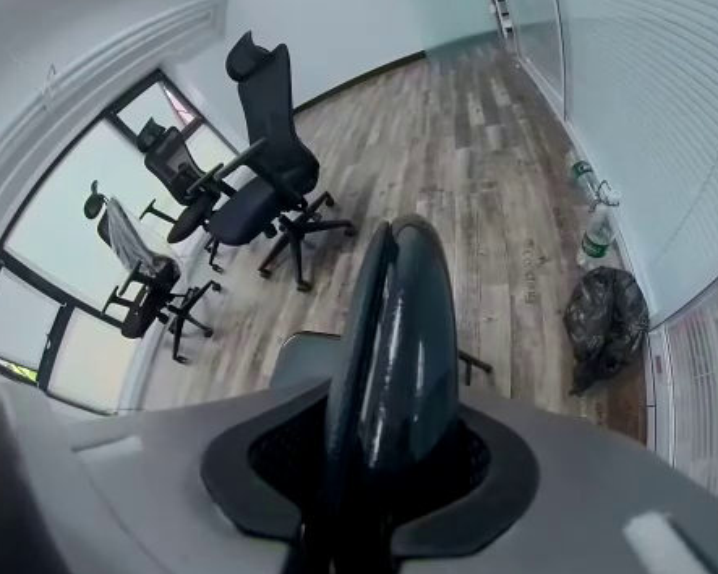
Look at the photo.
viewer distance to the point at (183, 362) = 138.3 cm
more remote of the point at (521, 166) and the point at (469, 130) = The point at (469, 130)
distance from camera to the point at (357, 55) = 203.7 cm
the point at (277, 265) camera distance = 135.2 cm
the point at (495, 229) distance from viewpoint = 90.8 cm
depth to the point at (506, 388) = 69.7 cm
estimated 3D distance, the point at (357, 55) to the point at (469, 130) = 200.7 cm
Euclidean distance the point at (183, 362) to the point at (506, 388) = 173.5 cm
